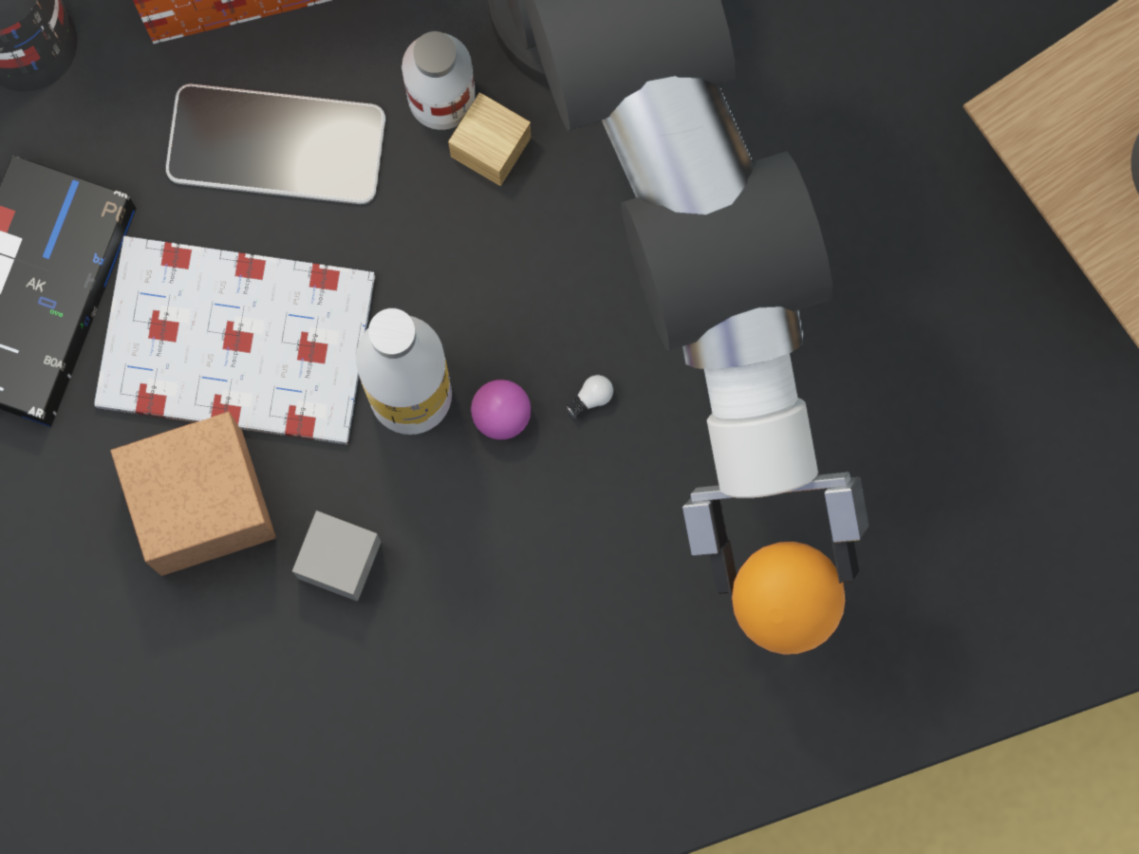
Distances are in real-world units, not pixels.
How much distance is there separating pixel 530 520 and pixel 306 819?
266 mm

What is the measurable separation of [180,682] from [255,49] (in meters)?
0.47

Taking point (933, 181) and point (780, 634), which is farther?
point (933, 181)

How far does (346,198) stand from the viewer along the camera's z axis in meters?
2.22

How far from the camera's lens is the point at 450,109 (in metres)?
2.19

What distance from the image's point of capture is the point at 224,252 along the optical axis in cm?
220.8

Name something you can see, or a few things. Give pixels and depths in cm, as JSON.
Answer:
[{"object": "block", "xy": [336, 556], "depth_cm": 213.8}, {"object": "book", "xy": [234, 340], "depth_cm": 219.7}]

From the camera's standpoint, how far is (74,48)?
88.15 inches

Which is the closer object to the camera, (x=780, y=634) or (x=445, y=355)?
(x=780, y=634)

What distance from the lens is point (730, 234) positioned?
1976mm

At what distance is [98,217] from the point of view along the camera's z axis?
218.2 cm

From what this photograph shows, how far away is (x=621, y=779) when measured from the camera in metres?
2.16

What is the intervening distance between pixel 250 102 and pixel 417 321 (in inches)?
10.68

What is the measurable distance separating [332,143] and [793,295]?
412 millimetres

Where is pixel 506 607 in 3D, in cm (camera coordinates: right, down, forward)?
(-4.5, 13.0, 217.8)

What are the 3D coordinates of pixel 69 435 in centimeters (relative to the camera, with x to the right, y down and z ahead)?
(-36.2, 0.6, 219.9)

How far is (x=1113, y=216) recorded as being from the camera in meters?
2.16
